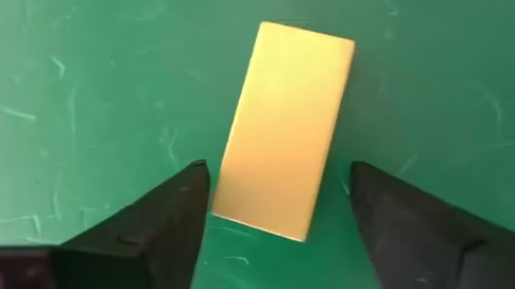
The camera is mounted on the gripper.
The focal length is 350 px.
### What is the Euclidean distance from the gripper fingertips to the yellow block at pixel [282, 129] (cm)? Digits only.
2.4

